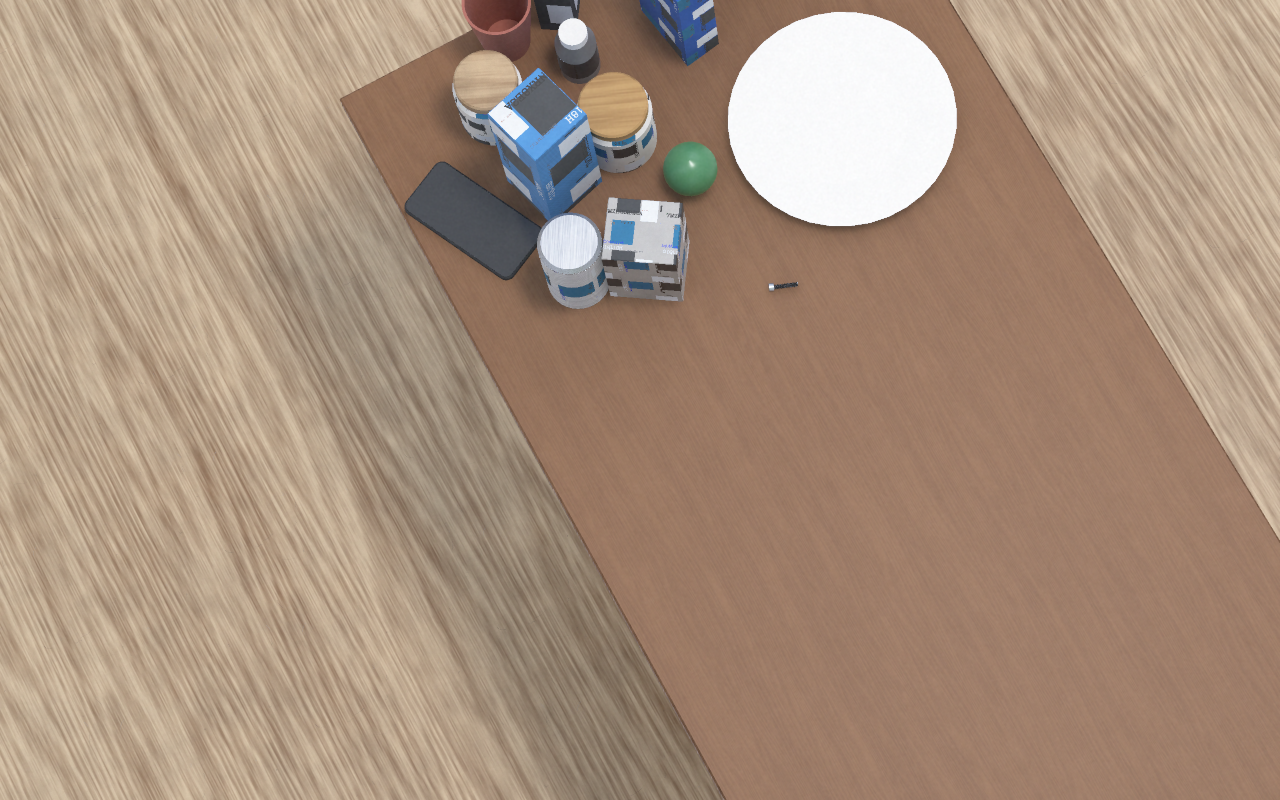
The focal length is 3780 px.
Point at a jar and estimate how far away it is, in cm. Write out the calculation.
Pixel: (482, 90)
Endpoints: (466, 131), (498, 52)
Span in pixels = sqrt((498 - 466)**2 + (131 - 52)**2) = 85 px
Physical span ~ 9.3 cm
Depth = focal length * physical span / span in pixels = 3780 * 9.3 / 85 = 413.6 cm
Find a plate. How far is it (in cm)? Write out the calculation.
Pixel: (842, 119)
Endpoints: (728, 119), (955, 119)
Span in pixels = 955 - 728 = 227 px
Physical span ~ 23.7 cm
Depth = focal length * physical span / span in pixels = 3780 * 23.7 / 227 = 394.7 cm
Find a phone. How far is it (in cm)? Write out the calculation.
Pixel: (473, 220)
Endpoints: (420, 183), (527, 257)
Span in pixels = sqrt((527 - 420)**2 + (257 - 183)**2) = 130 px
Physical span ~ 14.2 cm
Depth = focal length * physical span / span in pixels = 3780 * 14.2 / 130 = 412.9 cm
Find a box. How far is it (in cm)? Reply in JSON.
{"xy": [545, 145], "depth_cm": 377.2}
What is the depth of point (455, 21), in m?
4.697
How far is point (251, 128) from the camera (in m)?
4.675
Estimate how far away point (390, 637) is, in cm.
447.7
